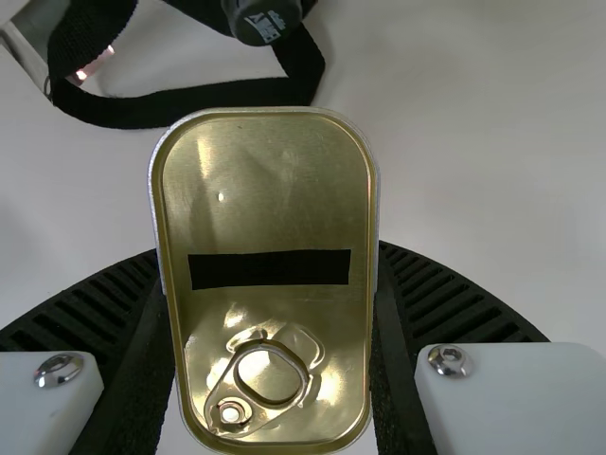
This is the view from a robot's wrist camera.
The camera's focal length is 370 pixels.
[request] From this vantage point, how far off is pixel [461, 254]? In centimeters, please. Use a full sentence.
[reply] Looking through the camera, pixel [461, 254] is about 24.8 centimetres away.
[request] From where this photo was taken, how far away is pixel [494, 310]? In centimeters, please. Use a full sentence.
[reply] Pixel [494, 310] sits 8.1 centimetres from the camera.
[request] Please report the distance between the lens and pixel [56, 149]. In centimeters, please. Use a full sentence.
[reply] In this image, the depth of pixel [56, 149] is roughly 26.1 centimetres.
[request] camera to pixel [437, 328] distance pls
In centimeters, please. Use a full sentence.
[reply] The photo places pixel [437, 328] at a depth of 7.8 centimetres.
